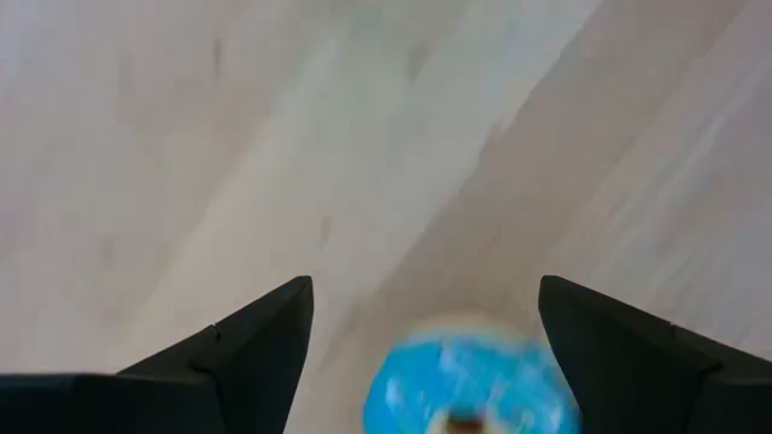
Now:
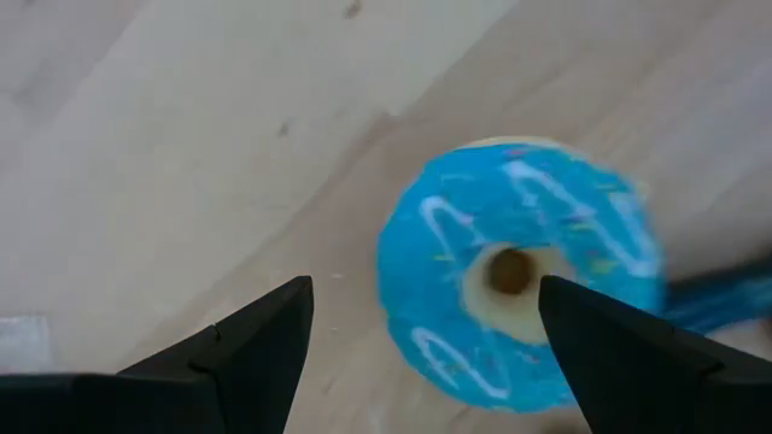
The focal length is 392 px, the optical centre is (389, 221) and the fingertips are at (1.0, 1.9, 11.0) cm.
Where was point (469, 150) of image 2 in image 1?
[416, 343]
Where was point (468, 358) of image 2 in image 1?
out of view
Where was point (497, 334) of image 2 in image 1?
out of view
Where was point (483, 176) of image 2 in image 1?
[426, 365]
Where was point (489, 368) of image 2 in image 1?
out of view
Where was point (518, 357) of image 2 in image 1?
out of view
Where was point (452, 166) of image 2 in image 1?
[405, 358]
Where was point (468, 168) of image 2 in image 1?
[416, 358]
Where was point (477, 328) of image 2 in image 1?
out of view
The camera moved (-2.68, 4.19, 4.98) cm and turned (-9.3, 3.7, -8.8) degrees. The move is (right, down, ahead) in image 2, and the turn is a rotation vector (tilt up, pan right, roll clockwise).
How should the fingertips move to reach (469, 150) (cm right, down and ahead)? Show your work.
Match in image 1: (416, 343)
Lens distortion: small
With the camera's turn undone = (416, 343) rotated by (9.3, -3.7, 8.8) degrees = (377, 277)
Disparity in y = 277 - 150 = 127 px
Pixels from centre = 277 - 221 = 56 px
Depth = (focal length * move down - pixels from centre * move ahead) / disparity = (392 * 4.19 - 56 * 4.98) / 127 = (1642.48 - 278.88) / 127 = 1363.6 / 127 = 10.7 cm
Right of the camera = (x - centre x) * depth / focal length = (469 - 389) * 10.7 / 392 = 2.2 cm
Down from the camera = (y - centre y) * depth / focal length = (150 - 221) * 10.7 / 392 = -1.9 cm
From the fingertips = (right, down, depth) - fingertips = (2.2, -1.9, 10.7) - (1.0, 1.9, 11.0) = (1.2, -3.8, -0.3) cm
Between the fingers? no
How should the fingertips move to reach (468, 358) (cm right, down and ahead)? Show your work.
Match in image 1: out of view, so can't triangulate
Estimated depth ≈ 10.9 cm
Right of the camera = (x - centre x) * depth / focal length = (468 - 389) * 10.9 / 392 = 2.2 cm
Down from the camera = (y - centre y) * depth / focal length = (358 - 221) * 10.9 / 392 = 3.8 cm
From the fingertips = (right, down, depth) - fingertips = (2.2, 3.8, 10.9) - (1.0, 1.9, 11.0) = (1.2, 1.9, -0.1) cm
Between the fingers? no
